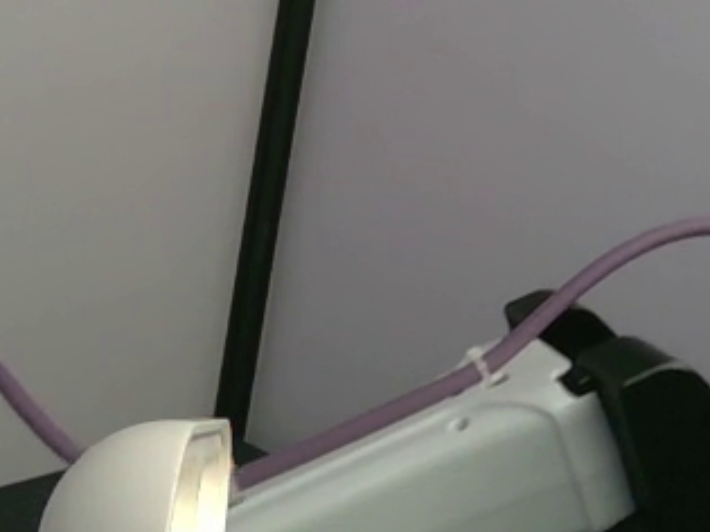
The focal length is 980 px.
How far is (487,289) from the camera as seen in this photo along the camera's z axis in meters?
0.941

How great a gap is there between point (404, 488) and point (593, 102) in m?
0.627

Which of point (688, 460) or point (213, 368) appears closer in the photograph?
point (688, 460)

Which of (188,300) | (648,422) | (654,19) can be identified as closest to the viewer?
(648,422)

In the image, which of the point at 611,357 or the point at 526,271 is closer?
the point at 611,357

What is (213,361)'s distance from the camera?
1097 mm

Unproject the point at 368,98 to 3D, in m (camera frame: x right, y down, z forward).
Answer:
(0.013, -0.173, 1.002)

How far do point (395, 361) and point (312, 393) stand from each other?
0.116m

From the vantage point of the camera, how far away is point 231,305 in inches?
43.18

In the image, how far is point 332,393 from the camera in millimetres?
1055

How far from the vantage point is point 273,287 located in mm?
1097

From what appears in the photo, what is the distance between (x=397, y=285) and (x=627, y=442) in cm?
69.2

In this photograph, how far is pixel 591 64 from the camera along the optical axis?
0.864m

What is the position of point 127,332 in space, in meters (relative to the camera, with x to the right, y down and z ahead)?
(-0.228, 0.066, 0.977)

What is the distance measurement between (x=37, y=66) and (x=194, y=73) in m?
0.188

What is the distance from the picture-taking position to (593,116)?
34.20 inches

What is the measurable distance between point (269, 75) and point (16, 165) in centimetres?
32.4

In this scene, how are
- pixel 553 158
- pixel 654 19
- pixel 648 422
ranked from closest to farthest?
pixel 648 422 < pixel 654 19 < pixel 553 158

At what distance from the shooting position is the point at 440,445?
12.33 inches

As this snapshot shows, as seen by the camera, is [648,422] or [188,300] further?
[188,300]

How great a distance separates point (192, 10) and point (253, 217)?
0.246 meters

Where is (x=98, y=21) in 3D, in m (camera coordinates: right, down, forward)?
(-0.228, -0.216, 0.846)

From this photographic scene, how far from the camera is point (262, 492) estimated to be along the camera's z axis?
31.6 cm
